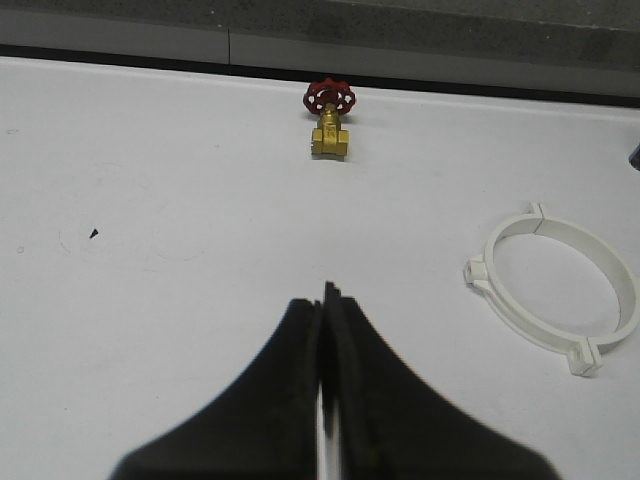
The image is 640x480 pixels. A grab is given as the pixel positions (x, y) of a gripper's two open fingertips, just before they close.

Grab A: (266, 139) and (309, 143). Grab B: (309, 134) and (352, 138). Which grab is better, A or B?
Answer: B

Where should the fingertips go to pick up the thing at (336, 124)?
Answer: [[303, 116], [367, 107]]

